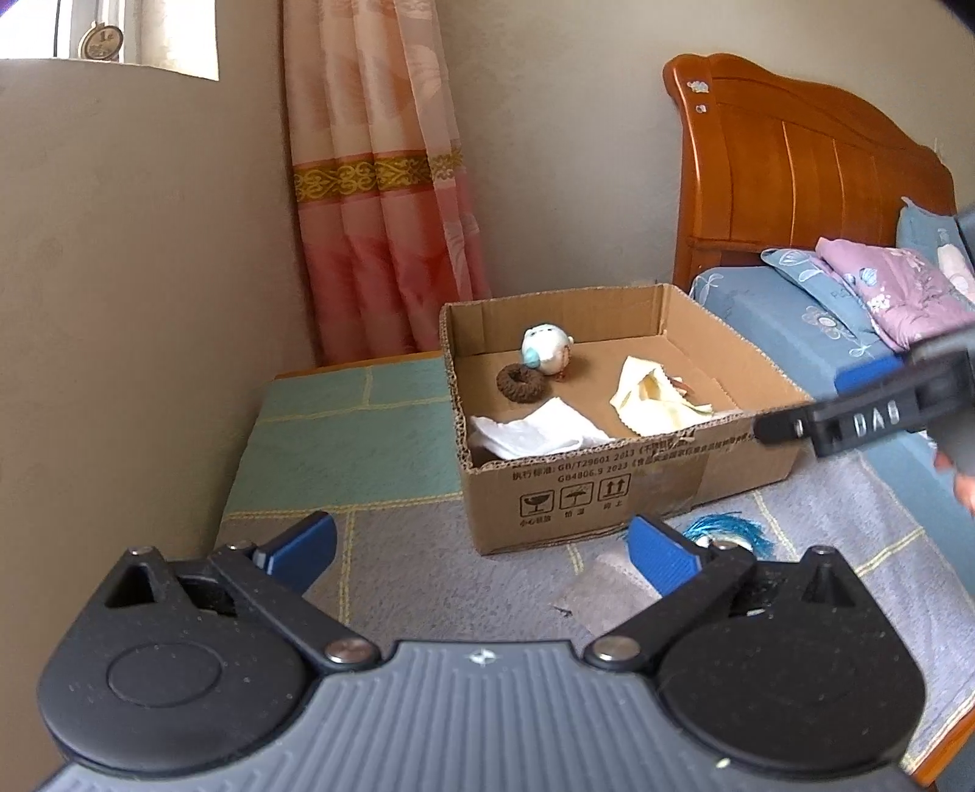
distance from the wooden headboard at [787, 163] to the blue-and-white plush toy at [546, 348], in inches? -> The distance is about 47 inches.
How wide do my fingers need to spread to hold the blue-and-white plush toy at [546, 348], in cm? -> 5 centimetres, roughly.
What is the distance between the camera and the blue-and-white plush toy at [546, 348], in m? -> Roughly 0.40 metres from the viewpoint.
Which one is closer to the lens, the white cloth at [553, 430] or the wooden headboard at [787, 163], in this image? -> The white cloth, I think.
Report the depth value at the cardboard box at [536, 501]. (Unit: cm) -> Depth: 26 centimetres.
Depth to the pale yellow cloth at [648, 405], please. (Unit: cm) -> The depth is 32 centimetres.
